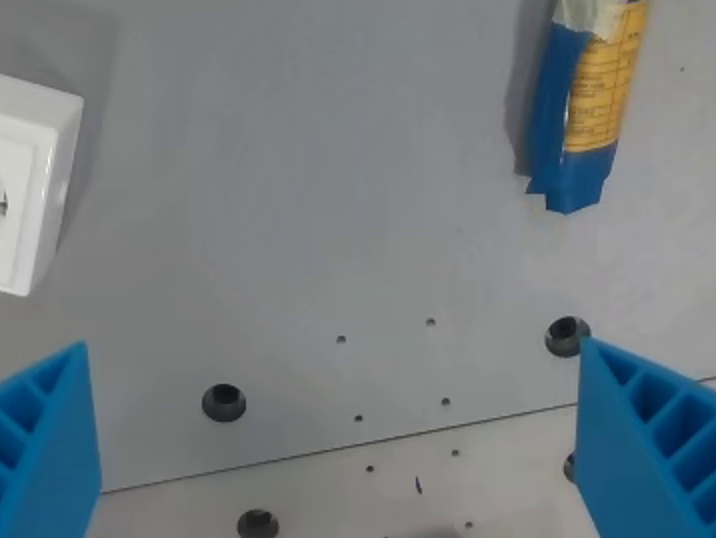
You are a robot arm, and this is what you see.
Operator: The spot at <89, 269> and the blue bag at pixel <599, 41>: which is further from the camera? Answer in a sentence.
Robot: Out of the spot at <89, 269> and the blue bag at pixel <599, 41>, the one further from the camera is the spot at <89, 269>.
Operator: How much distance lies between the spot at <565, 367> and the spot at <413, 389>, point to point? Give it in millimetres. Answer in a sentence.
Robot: The distance of the spot at <565, 367> from the spot at <413, 389> is about 62 millimetres.
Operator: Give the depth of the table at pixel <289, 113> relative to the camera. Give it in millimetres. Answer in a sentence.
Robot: Along the camera's viewing axis, the table at pixel <289, 113> is 447 millimetres out.
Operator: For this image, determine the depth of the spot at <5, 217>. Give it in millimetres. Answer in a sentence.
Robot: The spot at <5, 217> sits 406 millimetres from the camera.
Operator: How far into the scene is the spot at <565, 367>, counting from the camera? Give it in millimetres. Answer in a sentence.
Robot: The distance between the lens and the spot at <565, 367> is 490 millimetres.
